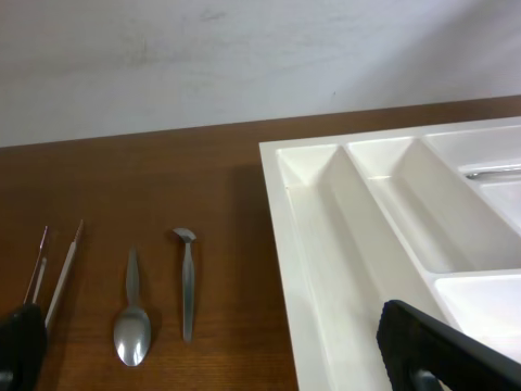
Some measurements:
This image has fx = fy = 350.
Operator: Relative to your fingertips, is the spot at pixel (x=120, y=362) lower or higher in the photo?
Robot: lower
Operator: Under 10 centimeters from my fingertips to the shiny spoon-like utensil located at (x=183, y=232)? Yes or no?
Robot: no
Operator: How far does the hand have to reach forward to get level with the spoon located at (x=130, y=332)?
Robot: around 0.119 meters
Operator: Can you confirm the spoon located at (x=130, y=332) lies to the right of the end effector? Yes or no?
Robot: no
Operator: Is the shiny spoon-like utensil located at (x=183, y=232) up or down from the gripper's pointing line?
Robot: down
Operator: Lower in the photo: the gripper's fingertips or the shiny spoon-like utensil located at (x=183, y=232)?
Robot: the gripper's fingertips
